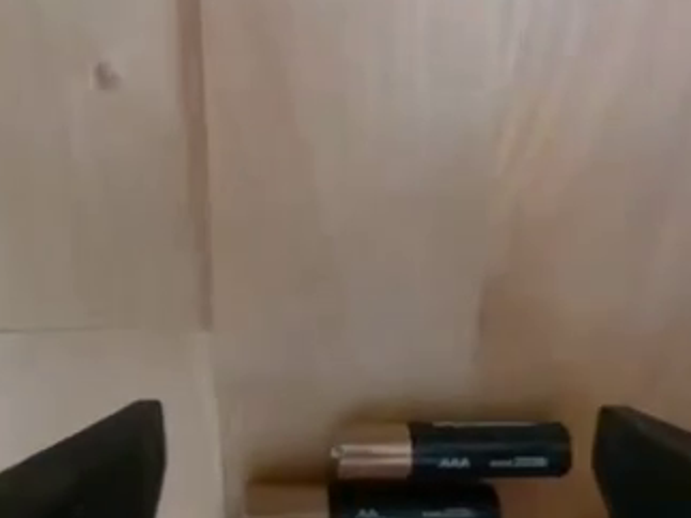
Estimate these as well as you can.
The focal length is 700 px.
### How far does the camera sit from the spot at (242, 95)?
A. 11 centimetres
B. 40 centimetres
C. 21 centimetres
A

### Tell me the distance from the viewpoint to the spot at (298, 482).
A. 13 centimetres
B. 23 centimetres
A

### Please estimate how far the spot at (120, 193) lies from the spot at (306, 442).
A. 8 centimetres
B. 13 centimetres
C. 6 centimetres
D. 4 centimetres
C

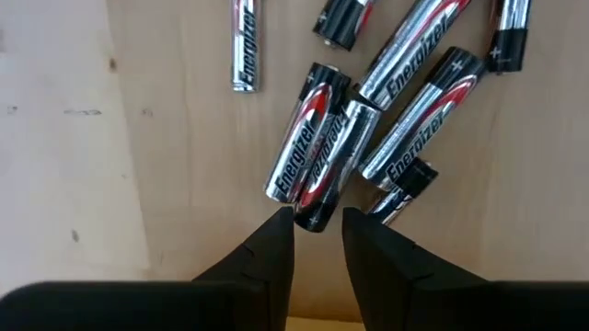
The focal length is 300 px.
### How far does the camera sit from the spot at (330, 259)?
A. 12 centimetres
B. 3 centimetres
C. 26 centimetres
D. 6 centimetres
A

### Tell me the distance from the viewpoint to the spot at (528, 115).
A. 19 centimetres
B. 38 centimetres
C. 10 centimetres
C

### Please estimate how far the spot at (330, 259) lies from the spot at (376, 201).
A. 3 centimetres
B. 7 centimetres
C. 5 centimetres
D. 2 centimetres
A

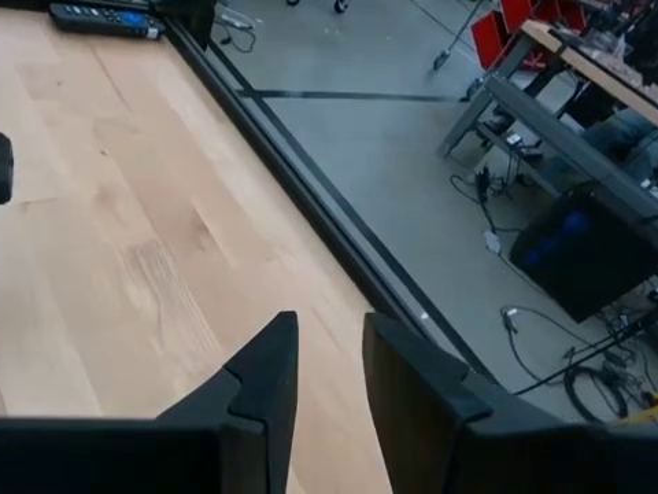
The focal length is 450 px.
### How far does the camera sit from the spot at (469, 280)?
A. 208 centimetres
B. 105 centimetres
A

### Tell me the distance from the viewpoint to the spot at (499, 45).
A. 724 centimetres
B. 168 centimetres
C. 349 centimetres
D. 1501 centimetres
C

### Please estimate how far the spot at (480, 357) lies from the spot at (143, 139).
A. 251 centimetres
B. 163 centimetres
C. 386 centimetres
B

